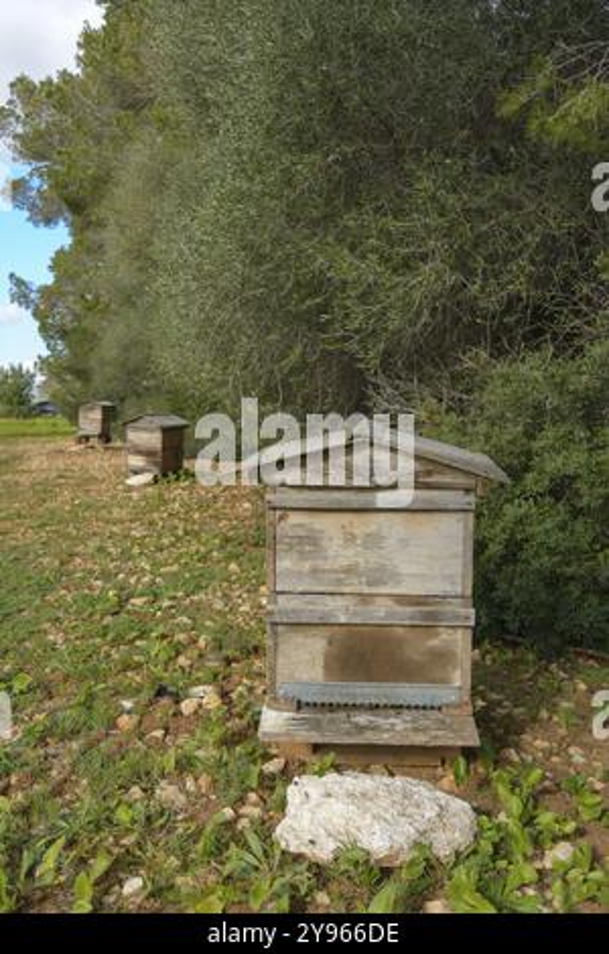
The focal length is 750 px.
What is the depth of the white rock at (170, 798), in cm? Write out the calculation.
Endpoints: (155, 789), (186, 803)
Real span ≈ 15.5 cm
Span in the image = √((186 − 155)² + (803 − 789)²) = 34 px
Depth = focal length × real span / span in the image = 750 × 15.5 / 34 = 341.9 cm
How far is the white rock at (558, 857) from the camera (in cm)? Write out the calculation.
Endpoints: (544, 855), (573, 855)
Real span ≈ 11.4 cm
Span in the image = 573 − 544 = 29 px
Depth = focal length × real span / span in the image = 750 × 11.4 / 29 = 294.8 cm
